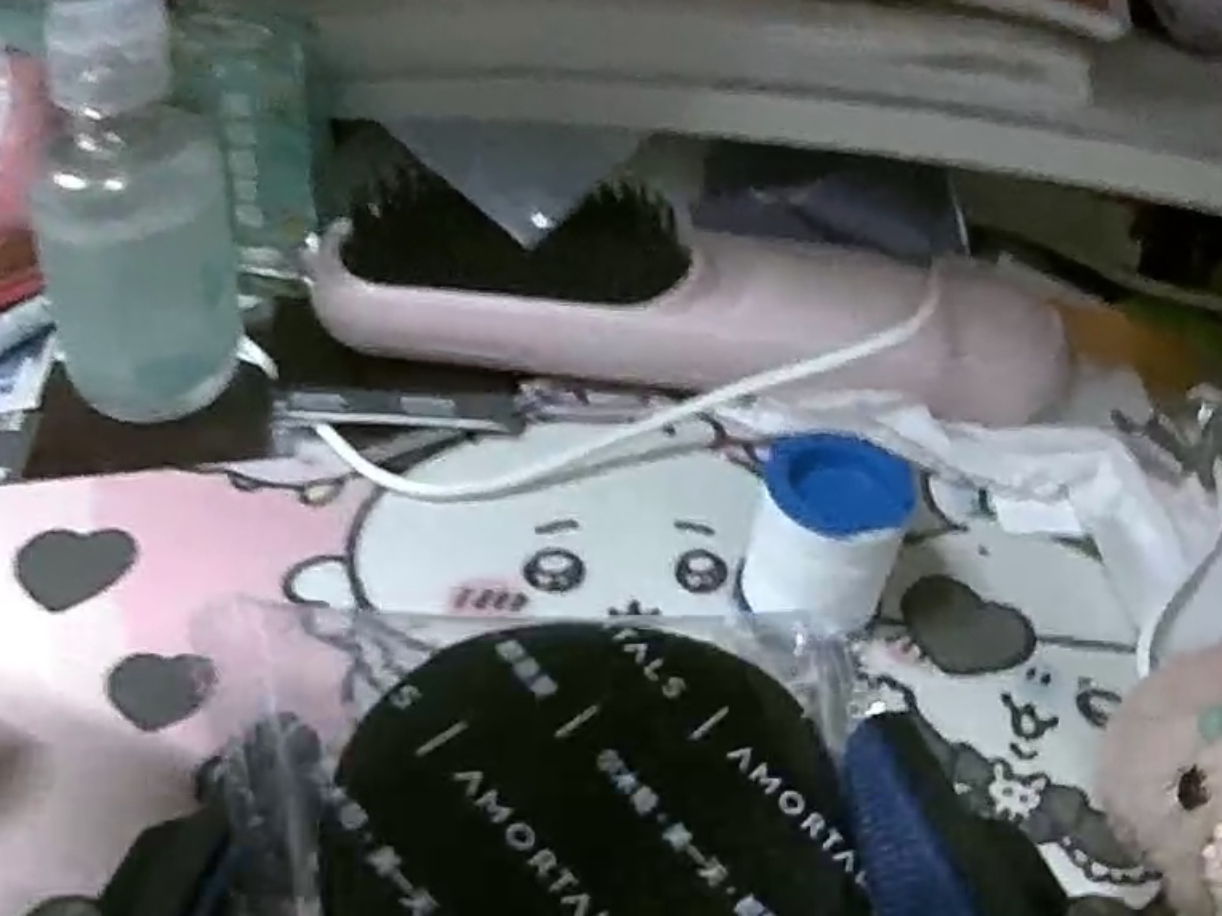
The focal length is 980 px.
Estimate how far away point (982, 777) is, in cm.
16.6
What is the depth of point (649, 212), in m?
0.236
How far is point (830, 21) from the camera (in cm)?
22.0
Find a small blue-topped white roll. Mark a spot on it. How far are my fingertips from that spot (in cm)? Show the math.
Where the fingertips would meet: pixel (594, 740), depth ≈ 12.9 cm
Small blue-topped white roll: pixel (840, 502), depth ≈ 17.4 cm
Forward = object depth − fingertip depth = 17.4 − 12.9 = 4.5 cm
Right of the fingertips ≈ 4.5 cm
Down from the fingertips ≈ -3.1 cm
Distance = √(forward² + right² + down²) = √(4.5² + 4.5² + (-3.1)²) = 7.1 cm
